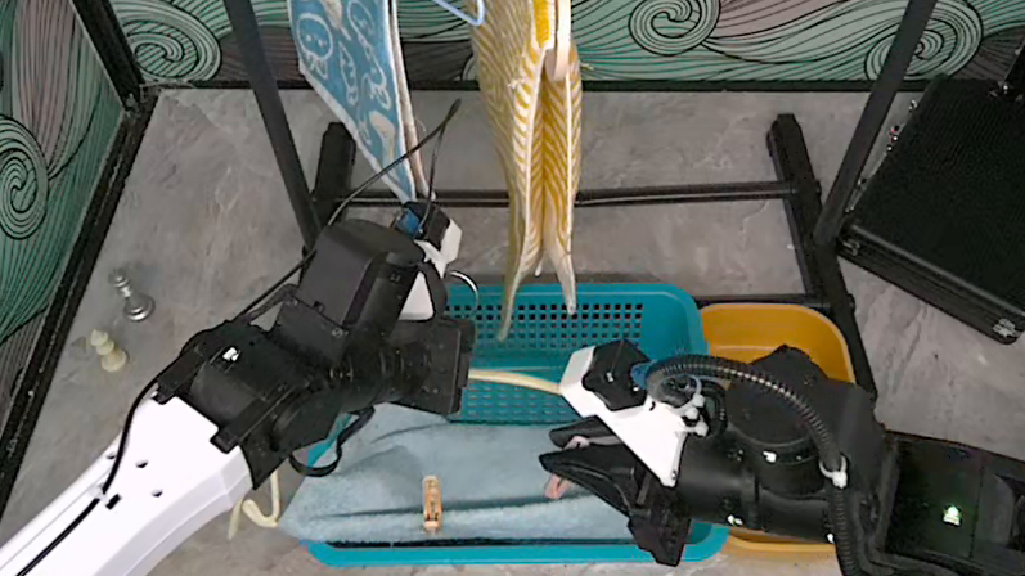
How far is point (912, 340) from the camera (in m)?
0.995
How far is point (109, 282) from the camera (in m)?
0.968
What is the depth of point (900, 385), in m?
0.961
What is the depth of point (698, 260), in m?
1.067
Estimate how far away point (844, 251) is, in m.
1.033
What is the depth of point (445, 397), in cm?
66.4
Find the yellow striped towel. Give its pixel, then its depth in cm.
(535, 112), 63.2 cm
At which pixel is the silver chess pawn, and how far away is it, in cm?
(139, 307), 100.4 cm
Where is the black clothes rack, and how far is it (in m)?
(835, 203), 0.976 m
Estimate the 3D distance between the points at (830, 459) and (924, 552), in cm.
6.8
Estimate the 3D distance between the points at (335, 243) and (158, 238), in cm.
61.4
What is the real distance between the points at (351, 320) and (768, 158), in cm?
72.4
